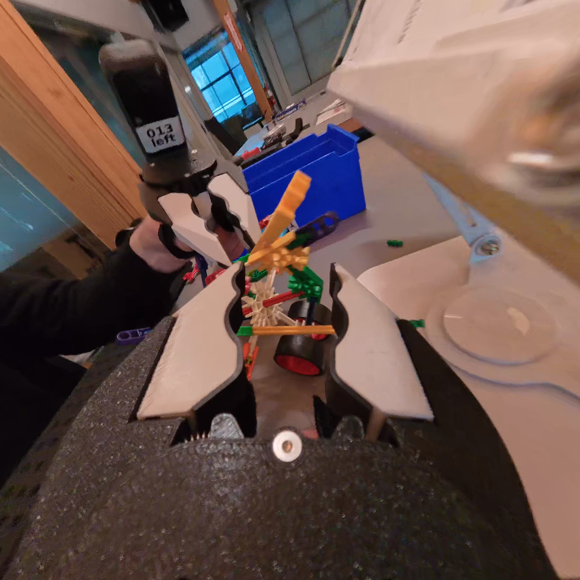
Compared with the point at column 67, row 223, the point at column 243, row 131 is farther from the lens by 2.8 m.
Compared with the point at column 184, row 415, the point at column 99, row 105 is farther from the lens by 3.0 m.
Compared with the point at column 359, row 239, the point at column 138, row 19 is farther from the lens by 3.3 m.
